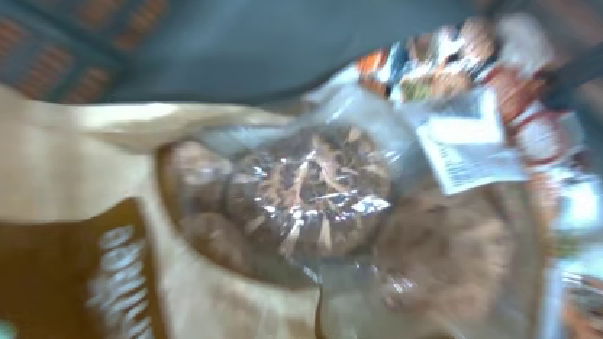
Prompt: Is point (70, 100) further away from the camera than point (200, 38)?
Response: Nope.

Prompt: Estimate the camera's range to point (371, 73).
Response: Depth: 191 mm.

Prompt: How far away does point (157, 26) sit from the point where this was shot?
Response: 192 mm.

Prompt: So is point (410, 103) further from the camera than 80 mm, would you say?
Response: Yep.

